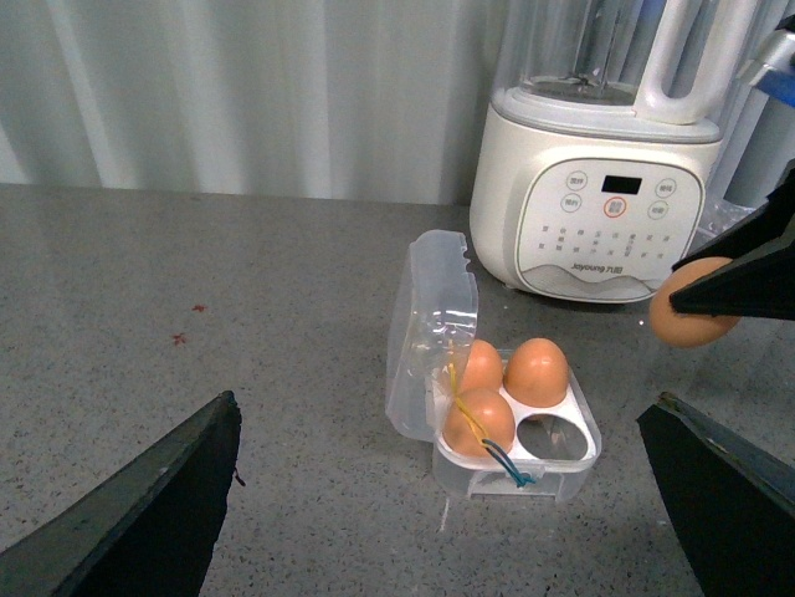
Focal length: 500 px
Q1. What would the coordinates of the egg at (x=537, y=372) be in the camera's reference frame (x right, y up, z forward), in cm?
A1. 8.8, -4.2, 31.0

